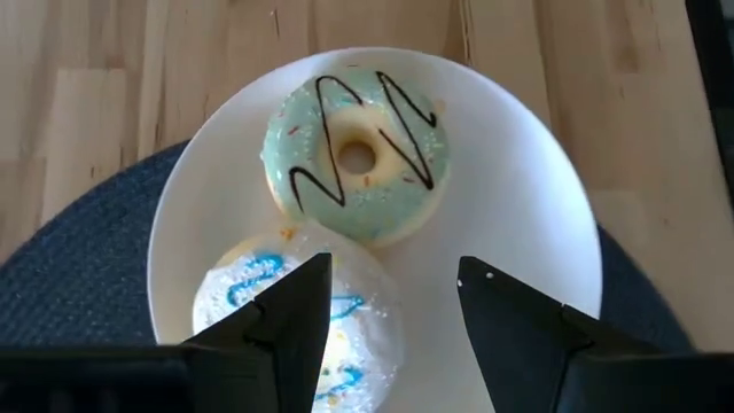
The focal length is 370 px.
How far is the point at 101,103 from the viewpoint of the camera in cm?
19.3

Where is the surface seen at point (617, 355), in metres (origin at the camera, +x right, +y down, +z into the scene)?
(0.038, 0.022, 0.056)

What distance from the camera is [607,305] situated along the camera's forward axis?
0.183m

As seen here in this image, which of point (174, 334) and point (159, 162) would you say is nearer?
point (174, 334)

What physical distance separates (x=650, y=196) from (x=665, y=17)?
116 millimetres

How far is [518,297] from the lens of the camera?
78 millimetres

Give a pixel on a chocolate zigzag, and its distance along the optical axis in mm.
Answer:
[334, 154], 162 mm

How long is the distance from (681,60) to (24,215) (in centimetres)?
36.8

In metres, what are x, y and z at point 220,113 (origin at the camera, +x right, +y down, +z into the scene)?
(-0.069, -0.045, 0.171)

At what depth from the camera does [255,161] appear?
0.174 metres

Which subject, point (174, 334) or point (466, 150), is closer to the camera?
point (174, 334)

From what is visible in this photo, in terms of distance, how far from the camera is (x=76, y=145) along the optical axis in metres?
0.188

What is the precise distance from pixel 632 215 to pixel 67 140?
0.977 ft

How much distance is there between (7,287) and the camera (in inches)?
6.70

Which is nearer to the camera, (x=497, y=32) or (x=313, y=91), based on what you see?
(x=313, y=91)

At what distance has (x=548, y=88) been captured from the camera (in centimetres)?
20.9

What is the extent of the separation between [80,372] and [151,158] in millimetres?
179

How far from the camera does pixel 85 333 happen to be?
168 mm
